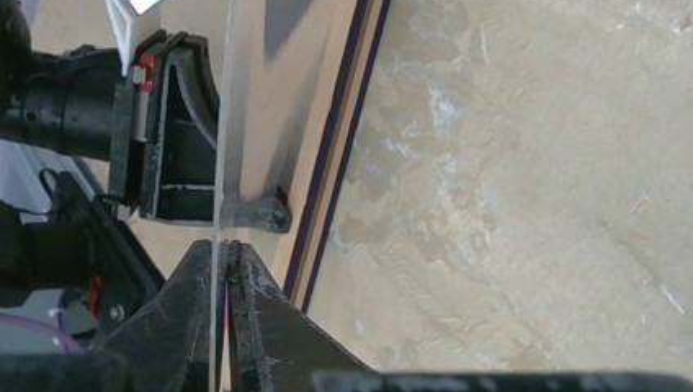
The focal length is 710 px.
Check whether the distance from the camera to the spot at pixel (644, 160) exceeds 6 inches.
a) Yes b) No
a
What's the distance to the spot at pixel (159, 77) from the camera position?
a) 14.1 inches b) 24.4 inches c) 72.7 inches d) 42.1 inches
a
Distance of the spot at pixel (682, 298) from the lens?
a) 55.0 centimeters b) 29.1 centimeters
b
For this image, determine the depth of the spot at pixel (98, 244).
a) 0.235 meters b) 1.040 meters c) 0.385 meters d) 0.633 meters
d
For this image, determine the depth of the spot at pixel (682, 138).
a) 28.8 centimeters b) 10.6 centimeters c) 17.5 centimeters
a
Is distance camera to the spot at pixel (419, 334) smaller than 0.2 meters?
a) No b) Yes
a
